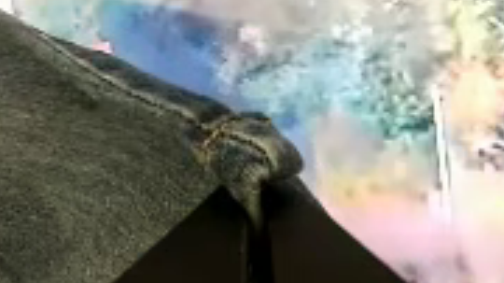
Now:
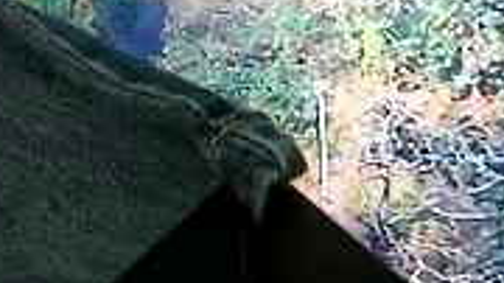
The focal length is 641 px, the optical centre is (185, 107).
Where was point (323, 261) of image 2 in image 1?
on the gripper
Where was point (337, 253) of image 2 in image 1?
on the gripper
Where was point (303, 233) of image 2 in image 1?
on the gripper
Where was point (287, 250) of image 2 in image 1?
on the gripper
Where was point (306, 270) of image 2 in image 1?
on the gripper
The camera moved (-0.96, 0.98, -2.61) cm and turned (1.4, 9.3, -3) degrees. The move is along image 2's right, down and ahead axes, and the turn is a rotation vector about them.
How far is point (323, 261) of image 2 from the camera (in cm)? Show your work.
In image 1: it moves with the camera, so can't triangulate
Depth by eye: about 11.3 cm
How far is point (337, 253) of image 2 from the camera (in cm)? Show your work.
In image 1: it moves with the camera, so can't triangulate
Depth by eye: about 11.5 cm
